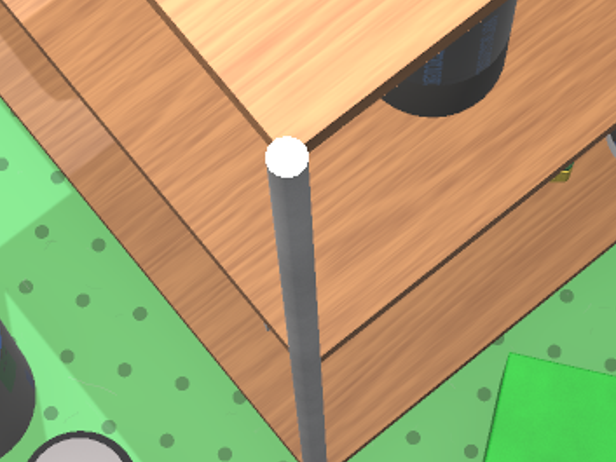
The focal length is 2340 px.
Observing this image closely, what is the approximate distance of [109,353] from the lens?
119.8 centimetres

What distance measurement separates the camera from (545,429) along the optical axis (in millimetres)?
1107

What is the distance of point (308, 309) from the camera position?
0.780 meters

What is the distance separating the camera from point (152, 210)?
1.205 metres

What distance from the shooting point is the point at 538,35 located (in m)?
0.931

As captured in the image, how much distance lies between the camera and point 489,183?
0.915 m

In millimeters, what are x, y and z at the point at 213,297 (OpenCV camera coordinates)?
(-48, 34, 1193)

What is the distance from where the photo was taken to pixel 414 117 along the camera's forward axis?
0.923 meters

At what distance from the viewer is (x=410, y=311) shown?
3.901 feet

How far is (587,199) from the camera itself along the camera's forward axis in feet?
3.945
